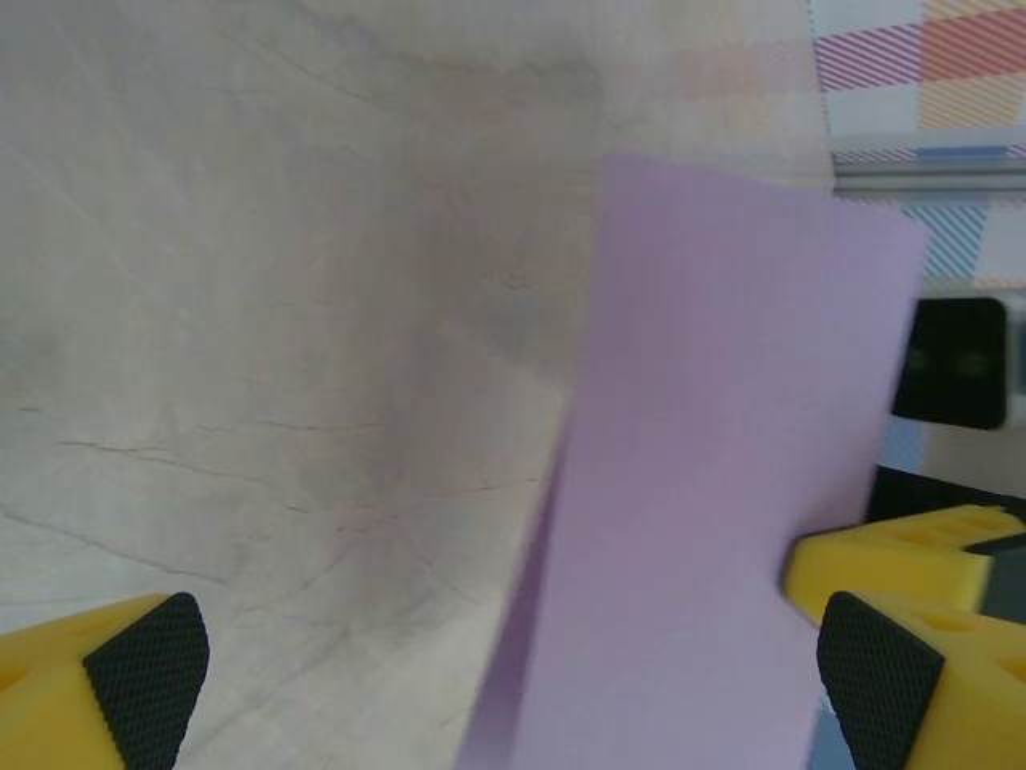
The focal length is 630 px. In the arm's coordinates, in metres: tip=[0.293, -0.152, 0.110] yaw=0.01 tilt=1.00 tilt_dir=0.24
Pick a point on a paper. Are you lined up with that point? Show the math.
Paper: at (754, 303)
Where the gripper would land, going straight down: (164, 485)
Offset right in the image ~ 0.076 m
Offset up in the image ~ 0.040 m
Image right, in the arm's axes = (cos(yaw), sin(yaw)) = (cos(0.01), sin(0.01)) = (1.000, 0.010)
Image up, in the arm's axes = (-sin(yaw), cos(yaw)) = (-0.010, 1.000)
Move = offset right * image right + offset up * image up = 0.076 * (1.000, 0.010) + 0.040 * (-0.010, 1.000) = (0.076, 0.041) m
New position = tip + move = (0.293, -0.152) + (0.076, 0.041) = (0.369, -0.111) m
Distance to move = sqrt(0.076**2 + 0.041**2) = 0.086 m
Lined up (within 0.02 m)? 0.086 >= 0.02, so no
